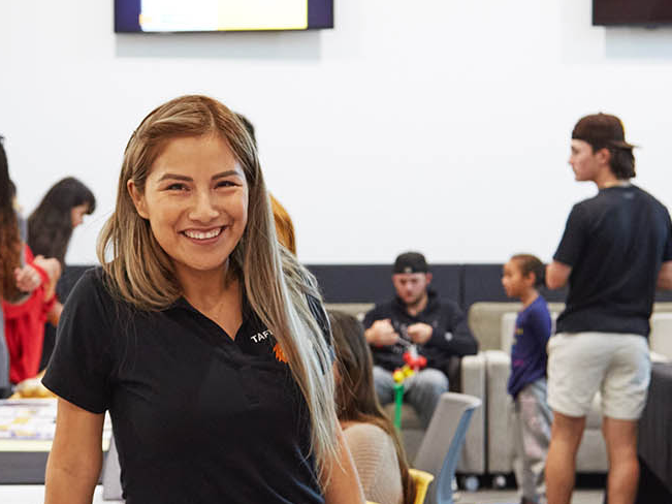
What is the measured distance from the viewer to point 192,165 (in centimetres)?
153

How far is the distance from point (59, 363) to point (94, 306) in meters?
0.08

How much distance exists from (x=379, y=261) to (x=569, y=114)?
1.28 m

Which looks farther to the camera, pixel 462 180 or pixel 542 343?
pixel 462 180

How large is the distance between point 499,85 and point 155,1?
1880 millimetres

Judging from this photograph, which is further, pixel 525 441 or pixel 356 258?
pixel 356 258

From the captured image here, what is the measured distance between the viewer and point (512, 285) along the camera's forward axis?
17.8 feet

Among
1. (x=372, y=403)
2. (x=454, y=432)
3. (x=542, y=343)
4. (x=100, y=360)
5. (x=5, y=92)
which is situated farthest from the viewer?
(x=5, y=92)

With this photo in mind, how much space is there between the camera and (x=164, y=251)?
1599 millimetres

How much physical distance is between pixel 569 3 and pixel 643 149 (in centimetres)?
87

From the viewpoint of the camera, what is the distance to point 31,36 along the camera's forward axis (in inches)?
263

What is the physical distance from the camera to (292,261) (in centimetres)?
178

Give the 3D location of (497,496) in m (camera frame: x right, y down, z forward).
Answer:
(0.73, 1.11, 5.75)

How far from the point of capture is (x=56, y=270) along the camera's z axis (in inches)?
198

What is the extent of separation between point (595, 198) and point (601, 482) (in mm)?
2193

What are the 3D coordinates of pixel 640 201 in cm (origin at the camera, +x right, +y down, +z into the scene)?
(105, -17, 439)

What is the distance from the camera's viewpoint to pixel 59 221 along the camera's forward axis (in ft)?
17.6

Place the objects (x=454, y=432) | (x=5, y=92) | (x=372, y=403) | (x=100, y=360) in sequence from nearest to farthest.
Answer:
1. (x=100, y=360)
2. (x=372, y=403)
3. (x=454, y=432)
4. (x=5, y=92)

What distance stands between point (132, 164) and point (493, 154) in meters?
5.34

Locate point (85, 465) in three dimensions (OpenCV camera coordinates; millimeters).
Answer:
(-312, 265, 1551)

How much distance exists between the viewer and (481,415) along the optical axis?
5.80 m

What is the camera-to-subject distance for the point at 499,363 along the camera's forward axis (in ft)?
19.0

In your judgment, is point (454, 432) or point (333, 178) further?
point (333, 178)
